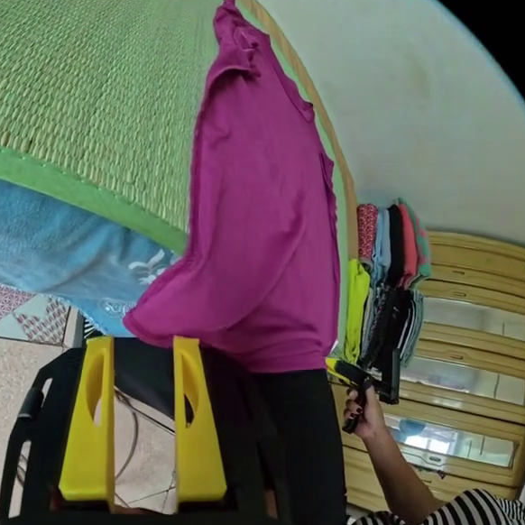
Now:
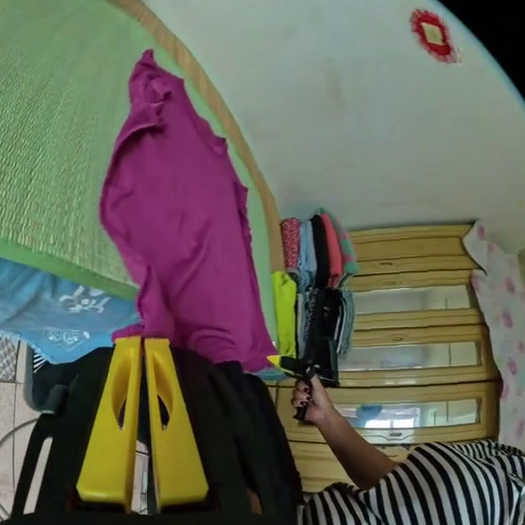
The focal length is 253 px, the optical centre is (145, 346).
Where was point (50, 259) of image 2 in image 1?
[124, 205]
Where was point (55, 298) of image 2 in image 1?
[123, 263]
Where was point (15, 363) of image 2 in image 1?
[64, 327]
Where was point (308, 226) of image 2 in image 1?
[386, 216]
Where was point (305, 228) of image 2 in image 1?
[382, 217]
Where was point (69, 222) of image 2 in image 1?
[153, 157]
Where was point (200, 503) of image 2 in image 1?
on the gripper
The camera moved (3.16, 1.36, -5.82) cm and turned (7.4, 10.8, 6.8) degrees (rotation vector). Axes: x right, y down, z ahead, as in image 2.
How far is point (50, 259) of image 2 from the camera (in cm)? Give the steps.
Match in image 1: (124, 205)
Lens distortion: too large to triangulate
Depth ≈ 17.0 cm
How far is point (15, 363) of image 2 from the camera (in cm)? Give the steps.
Match in image 1: (64, 327)
Lens distortion: too large to triangulate
Depth ≈ 67.6 cm
